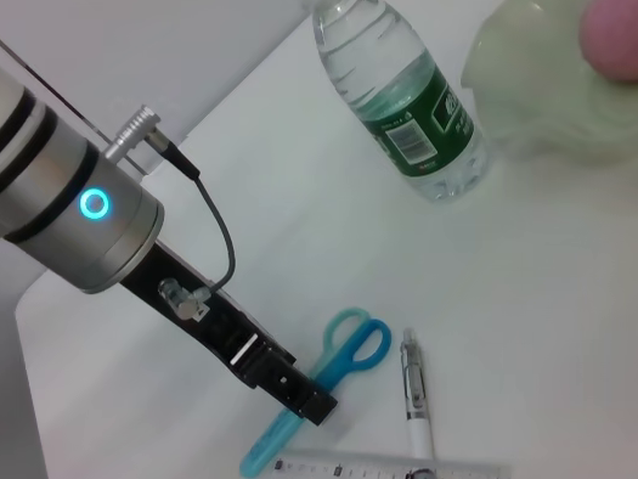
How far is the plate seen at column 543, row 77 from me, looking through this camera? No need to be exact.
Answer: 486 mm
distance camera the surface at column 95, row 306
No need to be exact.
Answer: 706 mm
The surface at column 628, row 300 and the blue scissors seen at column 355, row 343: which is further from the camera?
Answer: The blue scissors seen at column 355, row 343
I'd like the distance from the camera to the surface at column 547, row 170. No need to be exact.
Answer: 456 mm
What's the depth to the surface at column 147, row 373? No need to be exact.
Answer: 579 mm
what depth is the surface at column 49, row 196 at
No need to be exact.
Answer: 325 mm
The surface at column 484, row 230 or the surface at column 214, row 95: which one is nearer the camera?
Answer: The surface at column 484, row 230
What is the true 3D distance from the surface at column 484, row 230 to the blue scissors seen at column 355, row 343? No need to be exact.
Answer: 107 mm
